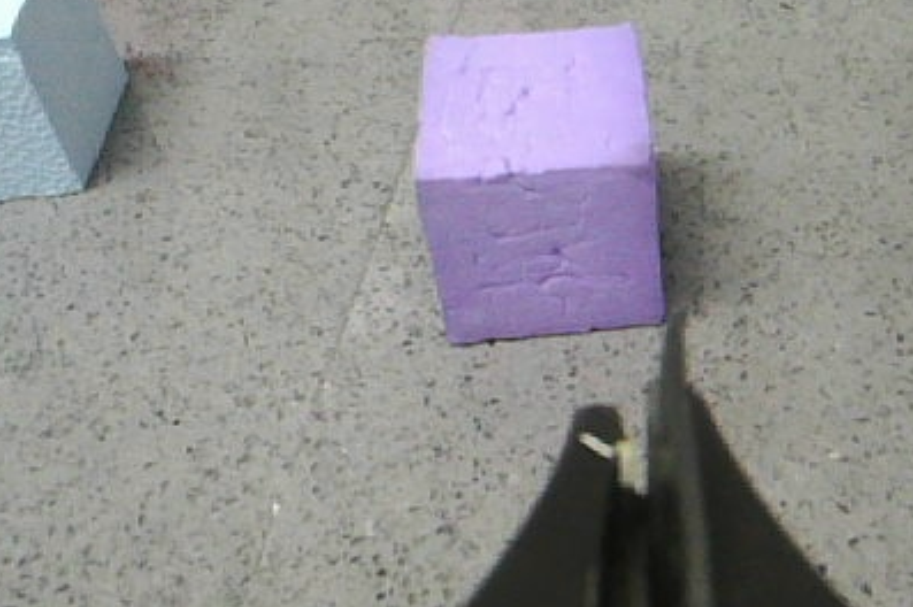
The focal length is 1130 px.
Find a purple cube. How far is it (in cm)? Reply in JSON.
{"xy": [541, 182], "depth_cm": 27.1}
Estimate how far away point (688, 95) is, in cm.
38.2
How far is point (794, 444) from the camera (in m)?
0.275
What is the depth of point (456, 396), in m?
0.292
